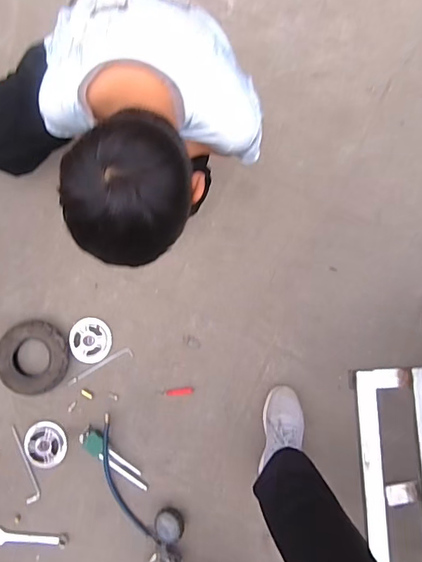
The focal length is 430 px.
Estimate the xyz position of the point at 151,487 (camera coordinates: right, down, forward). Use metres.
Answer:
(-0.149, 0.515, 1.104)

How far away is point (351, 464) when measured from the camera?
1092 millimetres

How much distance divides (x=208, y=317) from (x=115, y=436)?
1.273 ft

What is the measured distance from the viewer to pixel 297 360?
3.726ft

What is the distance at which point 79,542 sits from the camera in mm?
1112

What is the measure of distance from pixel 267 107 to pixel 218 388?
0.767m

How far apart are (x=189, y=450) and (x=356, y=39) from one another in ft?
3.904

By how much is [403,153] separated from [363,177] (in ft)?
0.390

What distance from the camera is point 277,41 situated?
3.938 feet

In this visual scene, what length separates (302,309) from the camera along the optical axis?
1146 mm

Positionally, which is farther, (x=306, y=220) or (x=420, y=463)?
(x=306, y=220)

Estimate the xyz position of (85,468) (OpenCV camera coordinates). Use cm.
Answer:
(-32.0, 47.6, 111.1)

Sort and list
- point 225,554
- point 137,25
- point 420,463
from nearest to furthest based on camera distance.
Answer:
1. point 137,25
2. point 420,463
3. point 225,554

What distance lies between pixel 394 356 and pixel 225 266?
48.0 centimetres

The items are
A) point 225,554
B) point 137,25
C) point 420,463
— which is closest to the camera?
point 137,25

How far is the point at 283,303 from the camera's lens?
113.9 centimetres

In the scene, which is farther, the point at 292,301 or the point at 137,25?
the point at 292,301

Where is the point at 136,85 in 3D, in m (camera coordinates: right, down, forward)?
(-0.107, -0.280, 0.601)

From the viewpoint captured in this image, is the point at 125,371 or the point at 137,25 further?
the point at 125,371

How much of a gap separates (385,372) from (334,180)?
19.69 inches

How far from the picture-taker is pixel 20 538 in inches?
43.78

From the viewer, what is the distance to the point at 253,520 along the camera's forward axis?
110.1 centimetres

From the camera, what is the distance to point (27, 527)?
1113 millimetres
